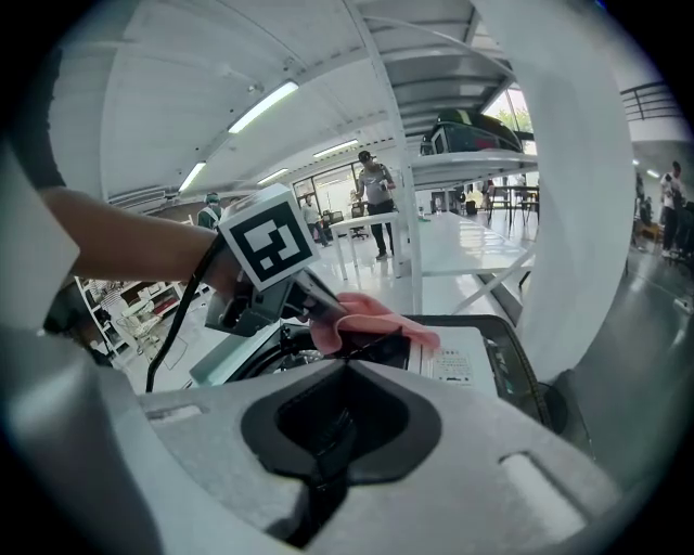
closer: the spot at pixel (493, 328) or the spot at pixel (465, 332): The spot at pixel (465, 332)
nearest pick (the spot at pixel (229, 304), the spot at pixel (458, 168)): The spot at pixel (229, 304)
the spot at pixel (332, 339) distance from viewpoint: 20.0 cm
